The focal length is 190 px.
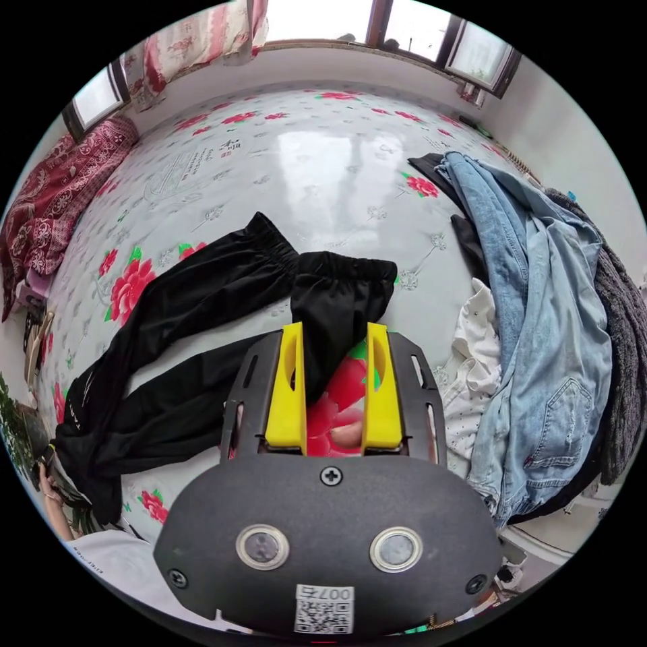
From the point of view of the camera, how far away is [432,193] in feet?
1.00

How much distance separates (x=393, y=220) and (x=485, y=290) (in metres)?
0.18

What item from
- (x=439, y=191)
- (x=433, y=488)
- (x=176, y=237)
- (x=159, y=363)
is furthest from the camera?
(x=439, y=191)

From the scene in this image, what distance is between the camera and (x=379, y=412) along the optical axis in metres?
0.07

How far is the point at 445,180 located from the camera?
314 millimetres

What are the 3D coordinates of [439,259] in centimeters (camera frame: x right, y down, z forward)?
(18.4, -11.7, 26.3)

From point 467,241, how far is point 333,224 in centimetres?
23.6

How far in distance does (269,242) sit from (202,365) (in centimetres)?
18.4

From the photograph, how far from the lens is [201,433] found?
188mm

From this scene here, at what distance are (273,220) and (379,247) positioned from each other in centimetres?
17.2

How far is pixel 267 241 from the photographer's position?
24.0cm

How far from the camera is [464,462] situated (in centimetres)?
19.4

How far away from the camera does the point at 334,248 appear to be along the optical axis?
0.840 ft

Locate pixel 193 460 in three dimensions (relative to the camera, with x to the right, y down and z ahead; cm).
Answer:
(-17.8, 17.4, 18.5)

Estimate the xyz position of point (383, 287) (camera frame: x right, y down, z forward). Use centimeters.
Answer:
(7.0, -5.3, 21.7)

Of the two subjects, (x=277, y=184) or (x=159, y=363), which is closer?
(x=159, y=363)

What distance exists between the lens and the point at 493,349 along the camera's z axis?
22.2 cm

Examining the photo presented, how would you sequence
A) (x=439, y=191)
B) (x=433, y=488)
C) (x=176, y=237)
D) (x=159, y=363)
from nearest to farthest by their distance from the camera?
(x=433, y=488) < (x=159, y=363) < (x=176, y=237) < (x=439, y=191)

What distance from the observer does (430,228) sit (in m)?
0.28

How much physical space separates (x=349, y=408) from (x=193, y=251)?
1.082 ft

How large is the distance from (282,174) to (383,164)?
230 millimetres

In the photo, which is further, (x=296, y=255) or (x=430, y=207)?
(x=430, y=207)

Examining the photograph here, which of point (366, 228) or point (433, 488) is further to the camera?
point (366, 228)
